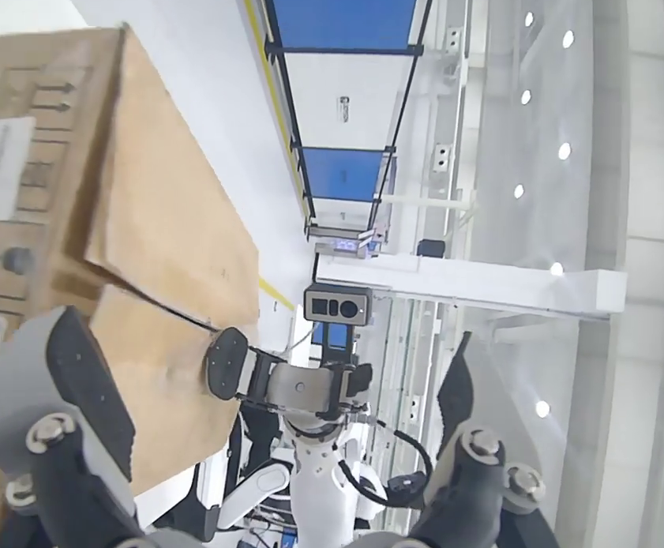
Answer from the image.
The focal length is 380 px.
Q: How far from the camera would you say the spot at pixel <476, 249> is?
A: It's roughly 617.5 centimeters from the lens.
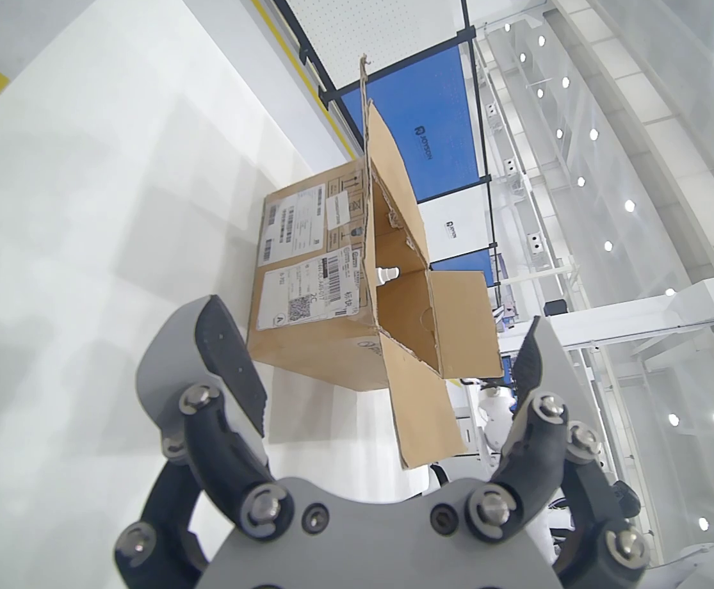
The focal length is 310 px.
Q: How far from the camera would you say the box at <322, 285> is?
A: It's roughly 33.4 centimeters from the lens.
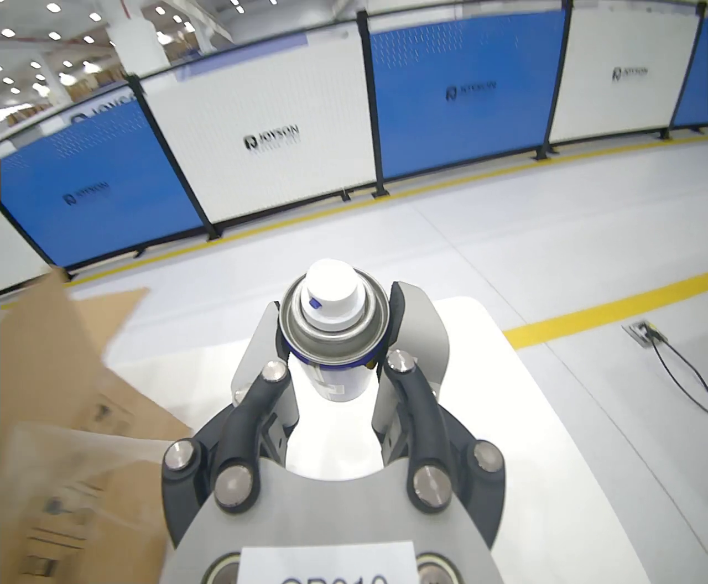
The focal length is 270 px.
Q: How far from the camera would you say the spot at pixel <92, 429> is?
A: It's roughly 20.5 centimeters from the lens.
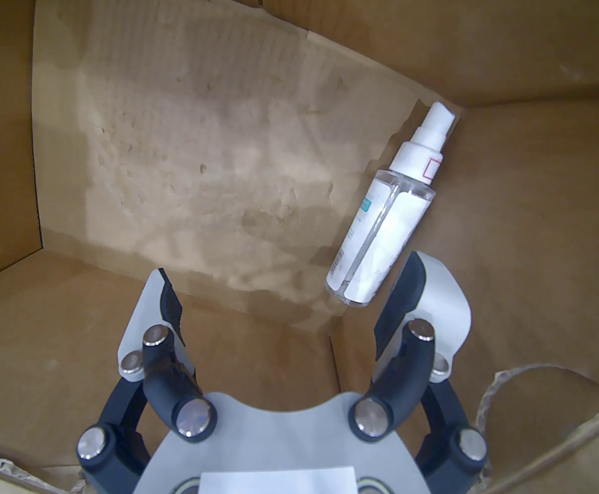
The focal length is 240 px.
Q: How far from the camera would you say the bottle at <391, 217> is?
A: It's roughly 15.2 centimeters from the lens.
